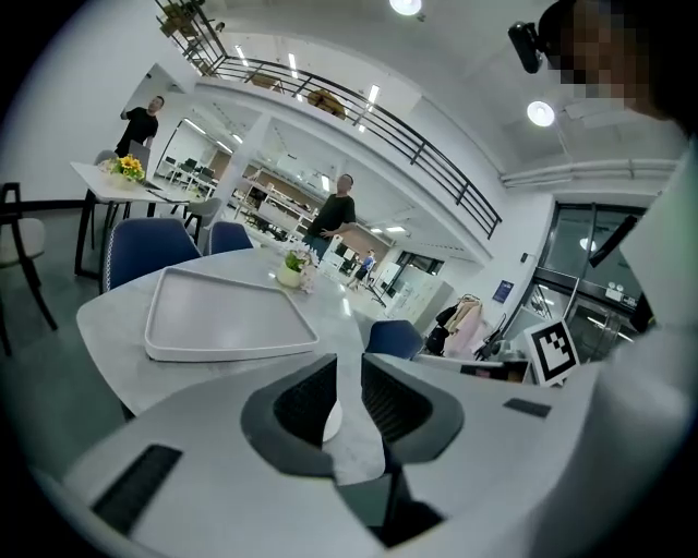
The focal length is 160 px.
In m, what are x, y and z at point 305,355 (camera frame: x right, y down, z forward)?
(-0.108, 0.200, 0.391)

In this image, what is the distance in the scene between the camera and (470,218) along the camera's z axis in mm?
2988

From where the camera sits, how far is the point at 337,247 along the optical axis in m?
5.471

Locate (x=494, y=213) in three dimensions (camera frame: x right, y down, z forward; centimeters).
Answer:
(351.9, -155.6, 304.7)

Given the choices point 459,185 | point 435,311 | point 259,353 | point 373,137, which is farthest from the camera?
point 435,311

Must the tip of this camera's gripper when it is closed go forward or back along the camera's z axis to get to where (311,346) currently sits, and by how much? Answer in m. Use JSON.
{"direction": "forward", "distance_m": 0.296}

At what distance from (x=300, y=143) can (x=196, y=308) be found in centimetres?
431.5

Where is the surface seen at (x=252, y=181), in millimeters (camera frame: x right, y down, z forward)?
(-1671, -1686, 2411)

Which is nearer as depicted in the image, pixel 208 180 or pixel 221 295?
pixel 221 295

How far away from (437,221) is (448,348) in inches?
96.67

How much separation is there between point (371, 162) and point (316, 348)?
2.939m

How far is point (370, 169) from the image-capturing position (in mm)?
2480

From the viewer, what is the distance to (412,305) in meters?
4.227

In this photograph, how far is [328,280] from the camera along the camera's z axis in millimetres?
1187

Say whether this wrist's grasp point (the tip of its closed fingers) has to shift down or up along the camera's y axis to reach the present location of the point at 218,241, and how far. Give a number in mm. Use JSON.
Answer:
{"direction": "up", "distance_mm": 226}

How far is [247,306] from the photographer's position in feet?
1.326

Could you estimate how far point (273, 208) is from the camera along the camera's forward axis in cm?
248.8

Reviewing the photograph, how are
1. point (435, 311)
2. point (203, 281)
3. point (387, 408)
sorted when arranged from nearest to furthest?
point (387, 408)
point (203, 281)
point (435, 311)

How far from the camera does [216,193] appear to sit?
2139 mm

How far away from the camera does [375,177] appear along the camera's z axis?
268.0cm

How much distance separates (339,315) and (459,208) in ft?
11.228

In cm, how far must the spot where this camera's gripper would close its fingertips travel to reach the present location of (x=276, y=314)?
41.4

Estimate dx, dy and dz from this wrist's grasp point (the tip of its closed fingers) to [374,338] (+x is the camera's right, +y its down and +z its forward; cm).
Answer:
(16.7, 34.9, 93.3)

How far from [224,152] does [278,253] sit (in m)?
6.168

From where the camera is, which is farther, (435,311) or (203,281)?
(435,311)

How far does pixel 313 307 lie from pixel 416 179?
9.651 feet
